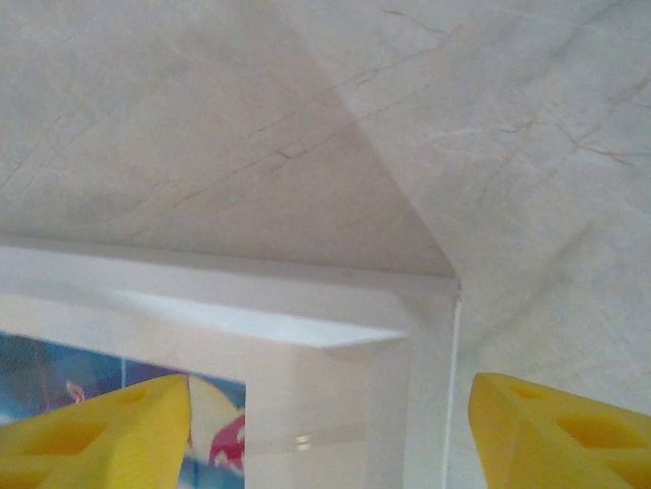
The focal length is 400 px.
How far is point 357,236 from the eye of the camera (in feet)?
0.432

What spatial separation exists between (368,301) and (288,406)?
0.174 feet

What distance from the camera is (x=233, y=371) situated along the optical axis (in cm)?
15.4

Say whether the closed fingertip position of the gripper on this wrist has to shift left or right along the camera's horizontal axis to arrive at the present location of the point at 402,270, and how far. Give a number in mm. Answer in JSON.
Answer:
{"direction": "right", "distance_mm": 25}

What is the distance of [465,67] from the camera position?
0.115 m

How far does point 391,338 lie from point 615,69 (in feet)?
0.322

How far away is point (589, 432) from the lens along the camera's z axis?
0.071 meters

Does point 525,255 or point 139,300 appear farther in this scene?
point 139,300

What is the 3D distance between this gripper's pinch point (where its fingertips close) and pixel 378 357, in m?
0.045

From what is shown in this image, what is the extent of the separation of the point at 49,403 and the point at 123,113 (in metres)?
0.137

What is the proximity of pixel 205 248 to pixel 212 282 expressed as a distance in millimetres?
14

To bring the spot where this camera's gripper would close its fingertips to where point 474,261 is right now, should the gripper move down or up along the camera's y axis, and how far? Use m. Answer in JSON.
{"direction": "up", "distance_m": 0.030}

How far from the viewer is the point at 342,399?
14.0 cm

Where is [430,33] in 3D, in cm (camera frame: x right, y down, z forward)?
(3.2, -6.3, 11.7)

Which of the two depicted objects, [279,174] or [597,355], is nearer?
[597,355]

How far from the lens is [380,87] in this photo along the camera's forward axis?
0.124 meters

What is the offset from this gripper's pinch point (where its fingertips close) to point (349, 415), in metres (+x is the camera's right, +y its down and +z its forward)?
(0.009, 0.024, 0.047)

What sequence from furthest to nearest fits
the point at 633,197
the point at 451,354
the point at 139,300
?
the point at 139,300 → the point at 451,354 → the point at 633,197

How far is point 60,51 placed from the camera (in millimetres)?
165

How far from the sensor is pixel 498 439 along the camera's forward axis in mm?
79

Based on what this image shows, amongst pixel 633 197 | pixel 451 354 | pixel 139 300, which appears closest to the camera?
pixel 633 197

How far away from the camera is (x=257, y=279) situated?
14.1 centimetres

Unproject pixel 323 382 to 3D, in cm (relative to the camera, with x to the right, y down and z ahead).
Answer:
(0.1, 4.9, 14.2)

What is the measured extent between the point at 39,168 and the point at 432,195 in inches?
6.70

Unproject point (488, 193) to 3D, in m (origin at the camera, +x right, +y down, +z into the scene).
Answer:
(0.049, -0.016, 0.117)

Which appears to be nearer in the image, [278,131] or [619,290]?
[619,290]

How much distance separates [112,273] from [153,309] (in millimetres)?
22
